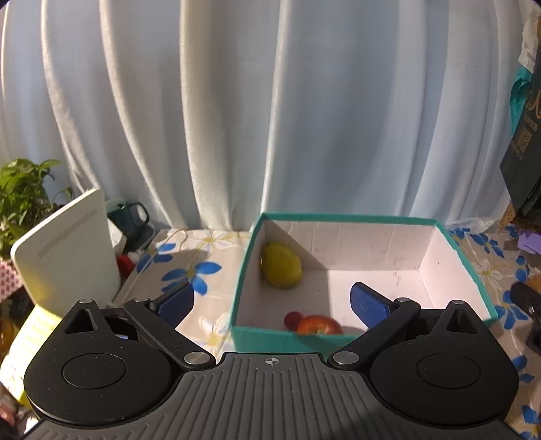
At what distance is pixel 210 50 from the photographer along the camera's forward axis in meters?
0.324

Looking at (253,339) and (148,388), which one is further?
(253,339)

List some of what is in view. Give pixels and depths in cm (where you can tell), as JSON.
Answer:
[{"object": "apple", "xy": [320, 326], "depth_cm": 25.9}, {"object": "small dark red fruit", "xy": [292, 319]}]

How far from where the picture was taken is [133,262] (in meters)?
0.436

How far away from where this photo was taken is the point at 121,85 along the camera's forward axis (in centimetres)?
33.3

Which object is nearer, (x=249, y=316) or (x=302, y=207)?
(x=249, y=316)

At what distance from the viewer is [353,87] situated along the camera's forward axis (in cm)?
37.7

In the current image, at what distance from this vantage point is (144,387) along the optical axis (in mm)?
46

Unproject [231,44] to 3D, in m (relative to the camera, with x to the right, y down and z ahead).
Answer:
(-0.063, -0.285, 0.326)

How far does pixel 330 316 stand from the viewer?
33.5 cm

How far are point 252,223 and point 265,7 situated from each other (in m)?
0.415

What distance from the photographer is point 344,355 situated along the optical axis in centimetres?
6.2

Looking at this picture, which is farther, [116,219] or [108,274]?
[116,219]

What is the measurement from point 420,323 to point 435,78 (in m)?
0.497

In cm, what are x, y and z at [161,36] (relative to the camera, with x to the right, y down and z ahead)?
(-18.9, -32.2, 31.6)

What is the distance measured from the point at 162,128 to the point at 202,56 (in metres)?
0.171

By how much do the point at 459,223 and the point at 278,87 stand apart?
52.7cm

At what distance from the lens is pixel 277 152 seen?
423 millimetres
